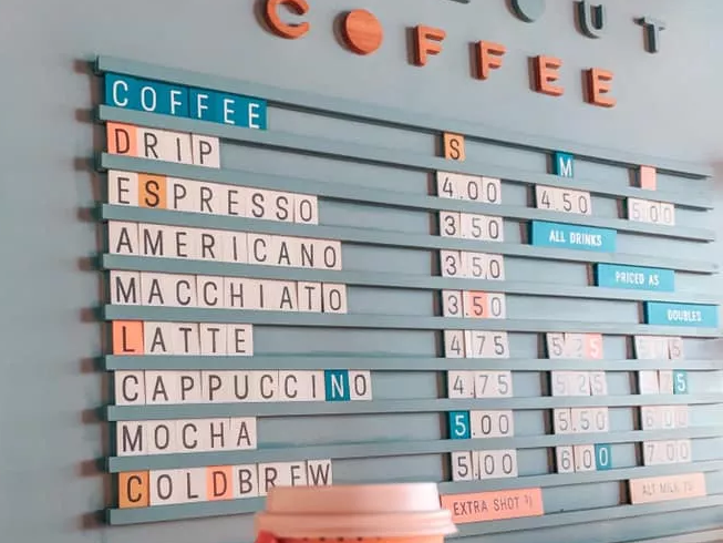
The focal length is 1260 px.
How far away does the coffee cup lid sit from the point where this was shot? Report lengths in cm. Answer: 57.6 centimetres.
Is the camera more than 30 centimetres away from the point at (326, 516)? True or false? Answer: True.
What's the camera depth reading for the point at (29, 430)? Report lengths in cm. Answer: 85.4 centimetres.
How far is the point at (326, 516) to the coffee cup lid at (355, 512)? Report lengths in cm. Answer: 1.4 centimetres.
